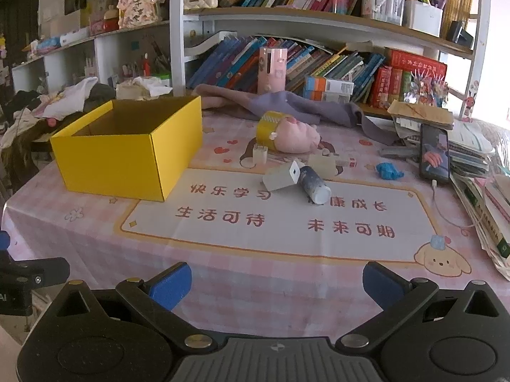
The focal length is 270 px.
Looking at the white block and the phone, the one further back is the phone.
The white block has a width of 3.5 centimetres.
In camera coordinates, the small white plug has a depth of 50.8 centimetres.
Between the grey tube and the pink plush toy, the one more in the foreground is the grey tube.
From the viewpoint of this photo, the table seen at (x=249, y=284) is 31.7 centimetres away.
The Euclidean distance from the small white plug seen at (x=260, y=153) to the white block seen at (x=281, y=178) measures 10.9 centimetres.
